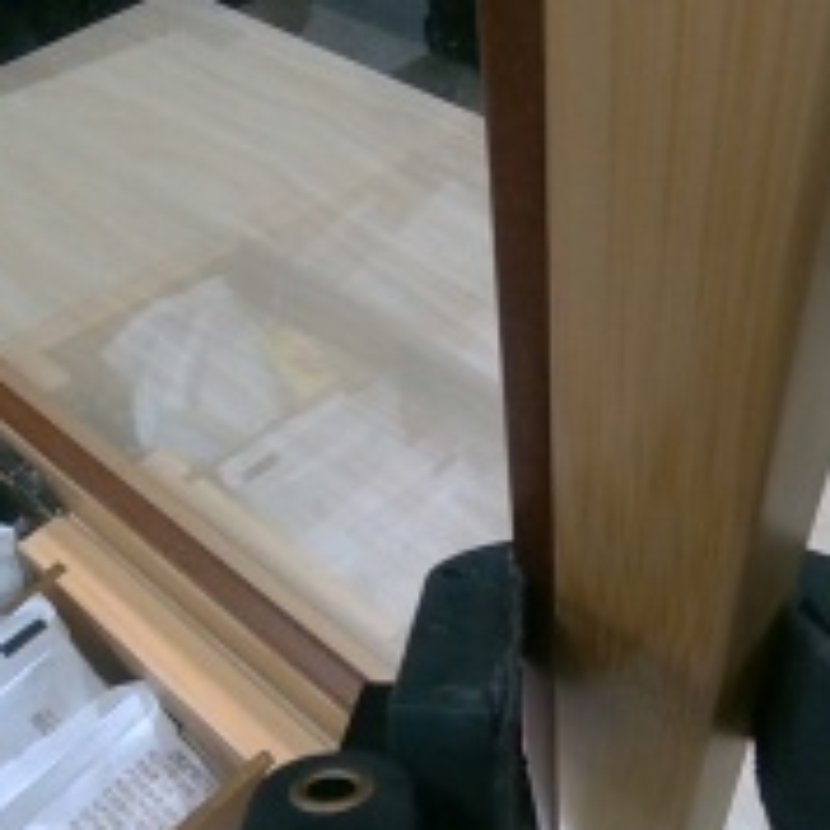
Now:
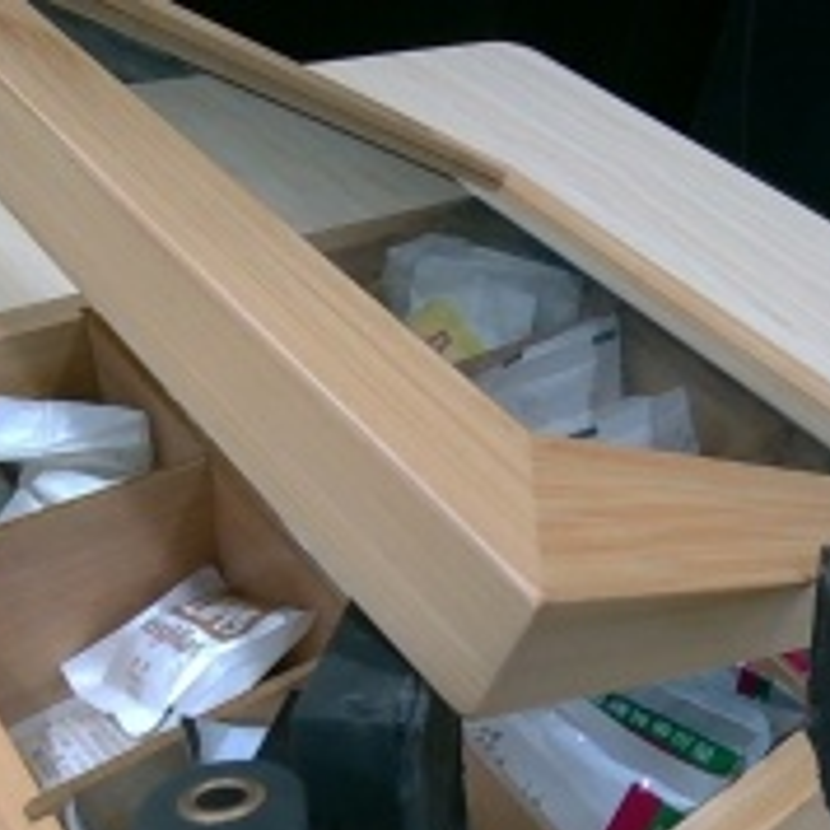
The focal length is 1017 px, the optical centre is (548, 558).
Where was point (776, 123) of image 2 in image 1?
out of view
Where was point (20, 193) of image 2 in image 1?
out of view
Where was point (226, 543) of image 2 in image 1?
out of view
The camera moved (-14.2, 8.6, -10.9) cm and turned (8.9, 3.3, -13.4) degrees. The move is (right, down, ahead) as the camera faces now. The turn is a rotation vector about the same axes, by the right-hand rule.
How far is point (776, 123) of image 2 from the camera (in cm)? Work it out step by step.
Same point in image 1: out of view, so can't triangulate
Depth ≈ 172.9 cm
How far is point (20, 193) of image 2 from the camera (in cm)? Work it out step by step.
Same point in image 1: out of view, so can't triangulate
Depth ≈ 12.2 cm
